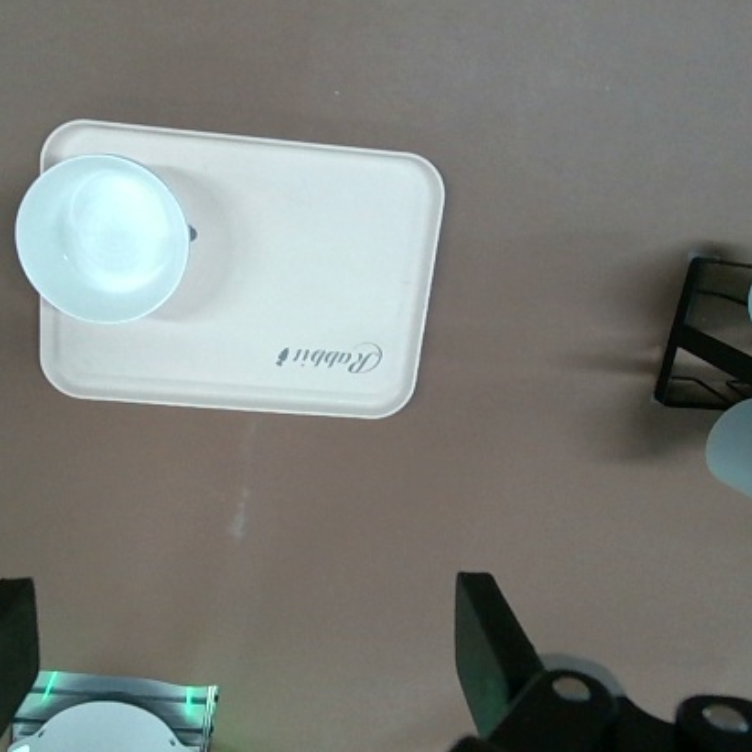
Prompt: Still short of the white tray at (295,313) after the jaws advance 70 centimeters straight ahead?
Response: No

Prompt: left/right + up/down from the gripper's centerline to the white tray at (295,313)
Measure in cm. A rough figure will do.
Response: Right: 1 centimeter, then up: 3 centimeters

